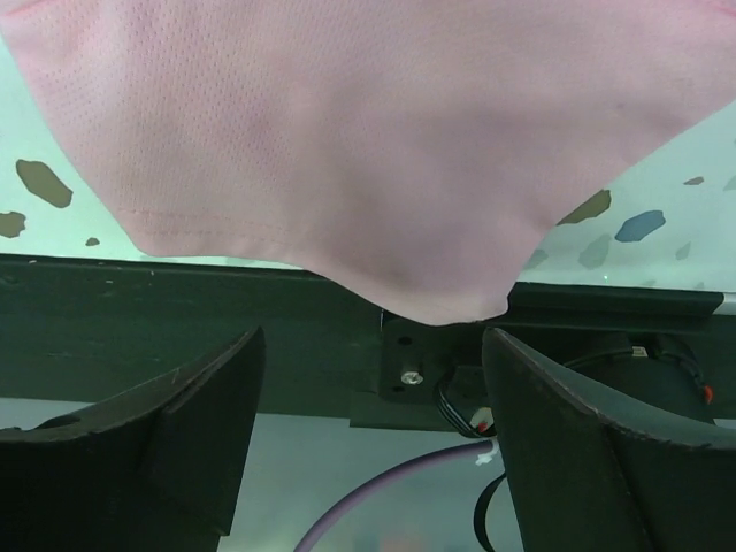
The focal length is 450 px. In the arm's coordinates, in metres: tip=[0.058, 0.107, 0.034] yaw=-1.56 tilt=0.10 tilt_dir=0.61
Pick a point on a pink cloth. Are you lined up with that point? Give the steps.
Pink cloth: at (395, 148)
Where the gripper would land: (377, 278)
Gap right in the picture ≈ 0.005 m
Gap up in the picture ≈ 0.053 m
Picture right, in the arm's axes = (cos(yaw), sin(yaw)) = (cos(-1.56), sin(-1.56)) = (0.011, -1.000)
Picture up, in the arm's axes = (-sin(yaw), cos(yaw)) = (1.000, 0.011)
Move = gap right × picture right + gap up × picture up = 0.005 × (0.011, -1.000) + 0.053 × (1.000, 0.011) = (0.053, -0.004) m
New position = tip + move = (0.058, 0.107) + (0.053, -0.004) = (0.111, 0.103) m
Length of the move = √(0.053² + (-0.004)²) = 0.053 m
Lined up (within 0.02 m)? 0.053 ≥ 0.02, so no
